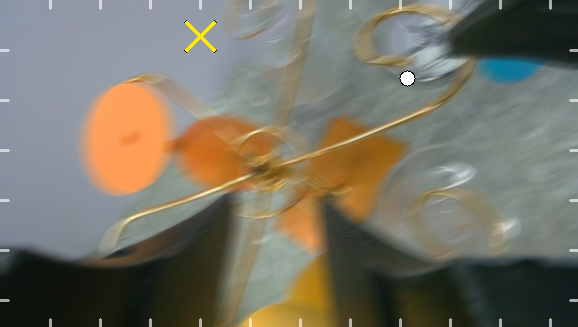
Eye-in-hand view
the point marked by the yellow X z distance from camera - 48.1 cm
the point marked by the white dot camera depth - 45.9 cm
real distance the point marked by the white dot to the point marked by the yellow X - 34.0 cm
